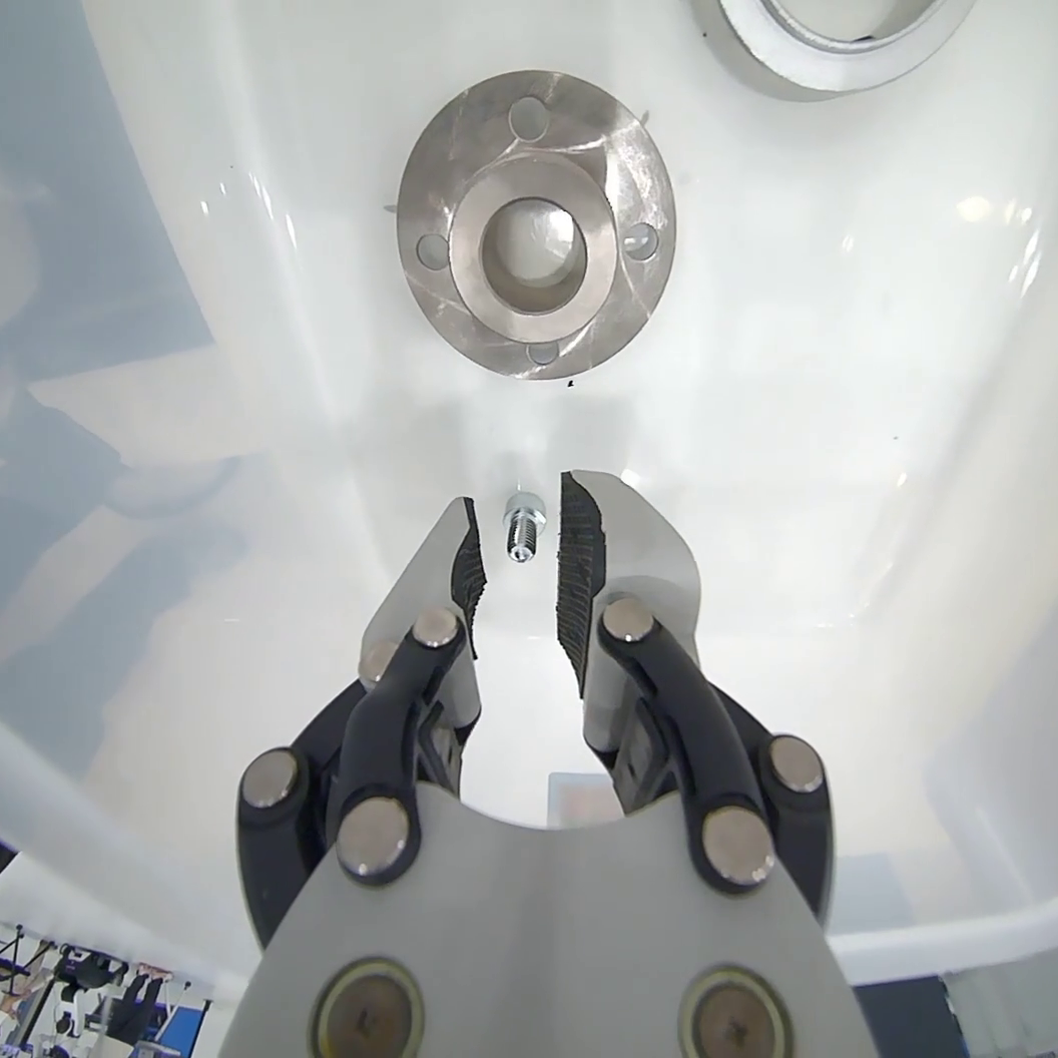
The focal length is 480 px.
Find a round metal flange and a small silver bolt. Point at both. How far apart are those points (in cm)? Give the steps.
Round metal flange: pixel (614, 320), depth ≈ 10.3 cm
Small silver bolt: pixel (524, 531), depth ≈ 13.5 cm
Gap across the image ≈ 5.2 cm
Depth gap = 13.5 − 10.3 = 3.2 cm
Straight-line distance = √(gap across the image² + depth gap²) = √(5.2² + 3.2²) = 6.1 cm
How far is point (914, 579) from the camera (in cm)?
16.5
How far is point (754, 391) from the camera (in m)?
0.122
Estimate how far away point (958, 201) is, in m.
0.095
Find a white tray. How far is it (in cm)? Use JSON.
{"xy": [946, 499], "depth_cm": 14.3}
